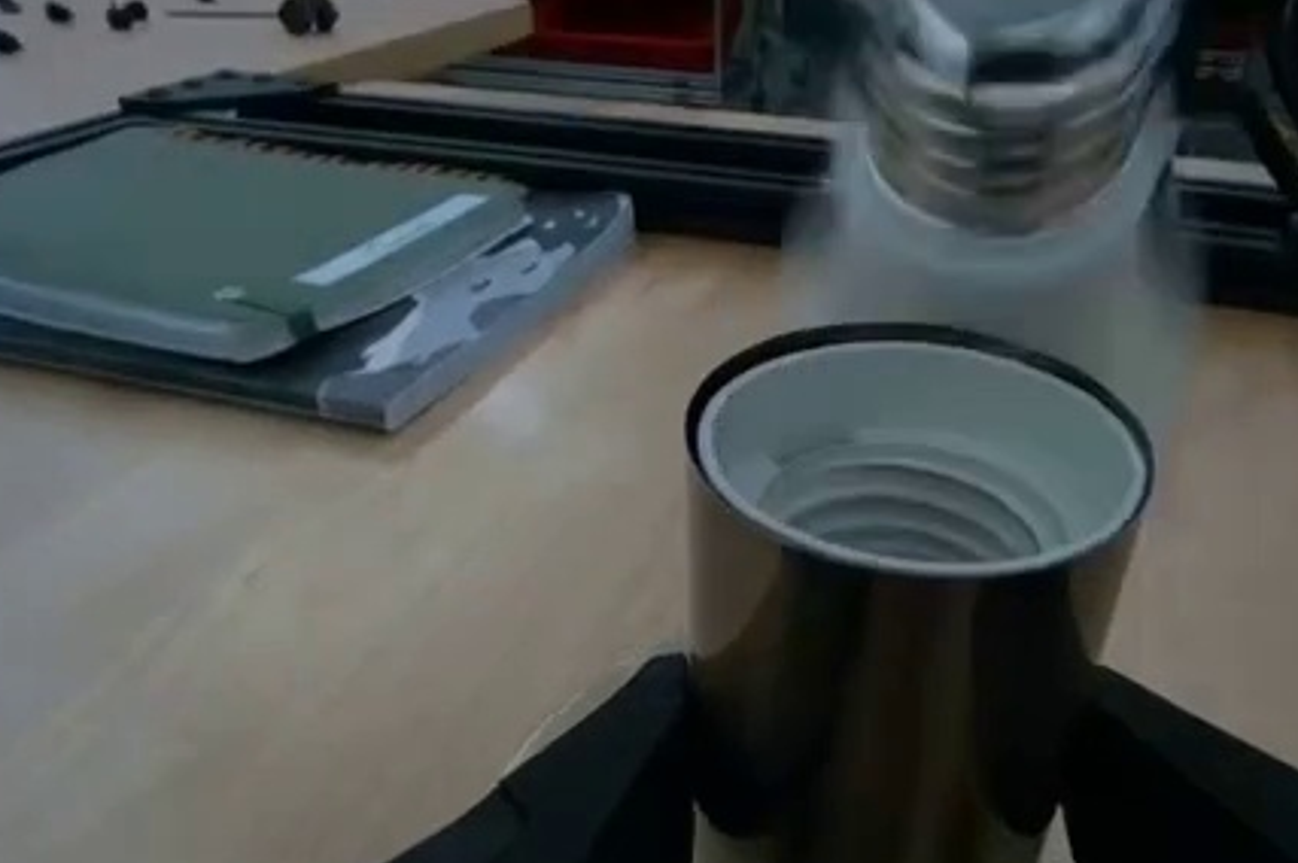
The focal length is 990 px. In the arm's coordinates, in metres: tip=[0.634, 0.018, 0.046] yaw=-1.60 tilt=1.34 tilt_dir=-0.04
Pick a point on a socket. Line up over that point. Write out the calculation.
Socket: pixel (919, 642)
Going straight down, the gripper lands at: (878, 711)
Gap right in the image ≈ -0.001 m
Gap up in the image ≈ -0.020 m, after correcting for the viewing angle (in raw pixels, the point is above the landing spot)
Image right, in the arm's axes = (cos(yaw), sin(yaw)) = (cos(-1.60), sin(-1.60)) = (-0.029, -1.000)
Image up, in the arm's axes = (-sin(yaw), cos(yaw)) = (1.000, -0.029)
Move = gap right * image right + gap up * image up = -0.001 * (-0.029, -1.000) + (-0.020) * (1.000, -0.029) = (-0.020, 0.002) m
Goal = tip + move = (0.634, 0.018) + (-0.020, 0.002) = (0.614, 0.020) m
Distance to move = sqrt((-0.020)^2 + 0.002^2) = 0.02010 m
Lined up before moving (within 0.02 m)? 0.02010 >= 0.02, so no
